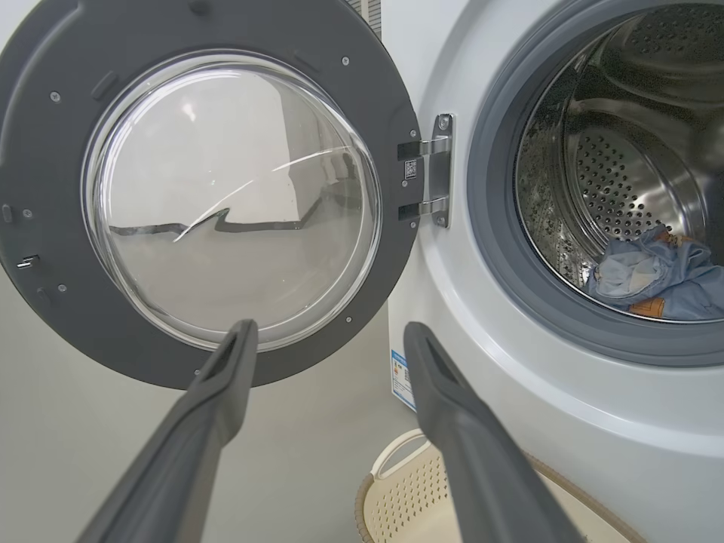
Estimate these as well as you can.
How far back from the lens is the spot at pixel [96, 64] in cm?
The spot at pixel [96, 64] sits about 27.2 centimeters away.

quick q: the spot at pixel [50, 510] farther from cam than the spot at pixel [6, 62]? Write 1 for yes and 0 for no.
1

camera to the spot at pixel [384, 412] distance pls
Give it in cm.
Roughly 69.9 centimeters from the viewpoint.

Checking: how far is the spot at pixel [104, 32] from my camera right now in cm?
Depth: 26.7 centimeters.

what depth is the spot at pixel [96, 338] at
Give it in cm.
The camera is 34.7 centimeters from the spot at pixel [96, 338].

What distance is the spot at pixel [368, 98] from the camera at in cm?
The camera is 37.7 centimeters from the spot at pixel [368, 98].

